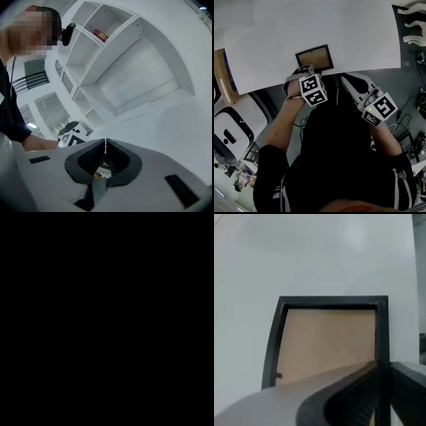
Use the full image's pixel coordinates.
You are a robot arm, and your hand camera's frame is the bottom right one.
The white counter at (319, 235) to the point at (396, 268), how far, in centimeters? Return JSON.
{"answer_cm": 13.1}
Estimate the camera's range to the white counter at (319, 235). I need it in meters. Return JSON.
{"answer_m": 0.201}
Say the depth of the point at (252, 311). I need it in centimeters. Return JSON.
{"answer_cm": 19.6}
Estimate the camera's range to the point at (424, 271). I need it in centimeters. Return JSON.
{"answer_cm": 84.5}
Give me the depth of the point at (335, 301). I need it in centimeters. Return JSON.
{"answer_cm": 14.3}
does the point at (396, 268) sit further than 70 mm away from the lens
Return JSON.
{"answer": true}
